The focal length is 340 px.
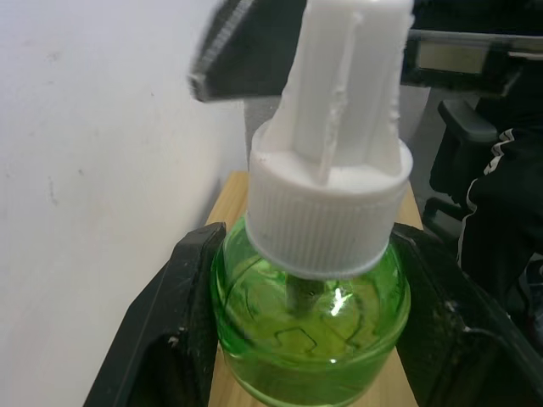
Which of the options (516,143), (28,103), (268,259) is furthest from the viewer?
(516,143)

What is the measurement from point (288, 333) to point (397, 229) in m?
0.04

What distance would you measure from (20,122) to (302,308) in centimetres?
23.5

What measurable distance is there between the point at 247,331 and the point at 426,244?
0.04 metres

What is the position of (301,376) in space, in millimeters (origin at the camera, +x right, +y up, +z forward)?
(6, -33, 64)

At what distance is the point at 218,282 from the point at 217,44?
0.05m

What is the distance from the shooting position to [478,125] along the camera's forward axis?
0.86 meters

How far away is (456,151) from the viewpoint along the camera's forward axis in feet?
3.02

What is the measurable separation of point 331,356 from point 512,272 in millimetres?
999

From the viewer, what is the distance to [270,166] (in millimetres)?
56

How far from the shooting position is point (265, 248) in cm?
6.0

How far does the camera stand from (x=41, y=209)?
0.23m

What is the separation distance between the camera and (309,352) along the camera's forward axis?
62mm

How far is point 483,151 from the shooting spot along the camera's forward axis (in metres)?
0.87

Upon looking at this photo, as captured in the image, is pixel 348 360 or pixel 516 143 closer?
pixel 348 360

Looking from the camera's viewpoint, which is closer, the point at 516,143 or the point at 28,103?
the point at 28,103

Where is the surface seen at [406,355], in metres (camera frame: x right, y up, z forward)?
(0.030, -0.034, 0.072)

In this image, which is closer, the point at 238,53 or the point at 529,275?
the point at 238,53

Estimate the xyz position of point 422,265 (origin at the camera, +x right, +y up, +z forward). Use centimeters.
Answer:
(3.1, -1.3, 6.7)

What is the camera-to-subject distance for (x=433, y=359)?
6.3 centimetres

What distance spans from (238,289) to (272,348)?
13mm

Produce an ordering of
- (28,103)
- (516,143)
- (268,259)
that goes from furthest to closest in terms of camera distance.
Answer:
(516,143) → (28,103) → (268,259)

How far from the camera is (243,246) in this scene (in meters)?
0.07
